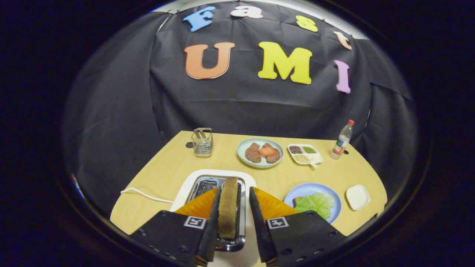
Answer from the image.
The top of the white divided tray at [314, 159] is 2 cm above the table.
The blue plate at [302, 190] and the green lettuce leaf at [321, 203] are 9 cm apart.
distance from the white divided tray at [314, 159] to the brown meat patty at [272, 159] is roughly 20 cm
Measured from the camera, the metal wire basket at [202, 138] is 43 cm away.
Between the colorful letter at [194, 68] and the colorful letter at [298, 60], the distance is 66 cm.
